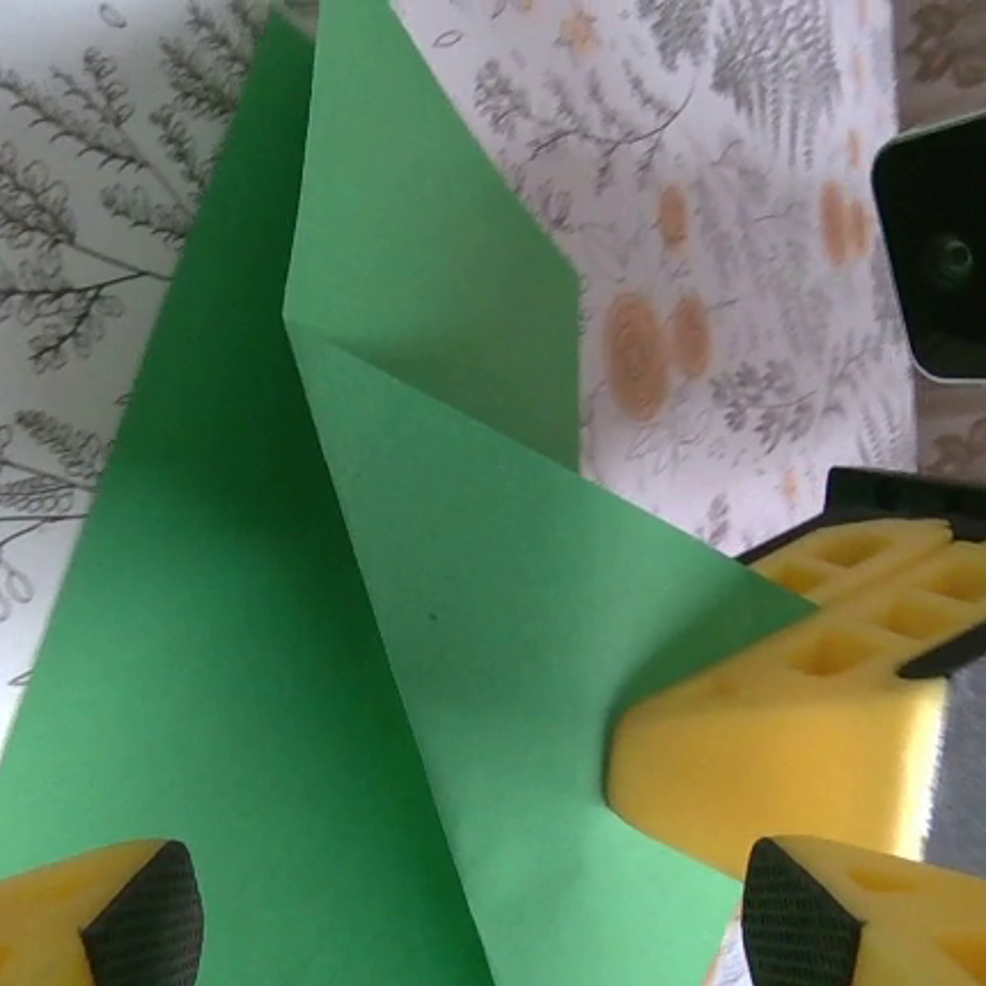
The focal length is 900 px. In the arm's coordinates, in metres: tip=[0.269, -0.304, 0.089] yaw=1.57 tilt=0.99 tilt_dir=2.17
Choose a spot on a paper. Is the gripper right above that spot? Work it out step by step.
Paper: at (404, 689)
Spot straight below the gripper: (108, 787)
Gap right in the image ≈ 0.006 m
Gap up in the image ≈ 0.019 m
Image right, in the arm's axes = (cos(yaw), sin(yaw)) = (cos(1.57), sin(1.57)) = (0.001, 1.000)
Image up, in the arm's axes = (-sin(yaw), cos(yaw)) = (-1.000, 0.001)
Move = gap right × image right + gap up × image up = 0.006 × (0.001, 1.000) + 0.019 × (-1.000, 0.001) = (-0.019, 0.006) m
Target = tip + move = (0.269, -0.304) + (-0.019, 0.006) = (0.250, -0.298) m
Length of the move = √((-0.019)² + 0.006²) = 0.01992 m
Lined up (within 0.02 m)? 0.01992 < 0.02, so yes
